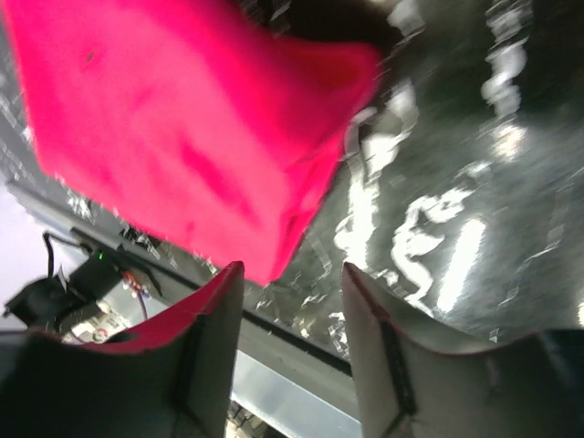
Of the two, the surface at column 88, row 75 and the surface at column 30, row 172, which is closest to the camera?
the surface at column 88, row 75
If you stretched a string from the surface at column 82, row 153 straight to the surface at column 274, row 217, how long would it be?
6.4 inches
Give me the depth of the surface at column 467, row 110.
5.6 inches
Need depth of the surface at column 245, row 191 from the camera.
8.0 inches
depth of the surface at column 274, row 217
8.2 inches
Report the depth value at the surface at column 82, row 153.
10.4 inches
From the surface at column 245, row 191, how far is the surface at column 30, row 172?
19.7 inches
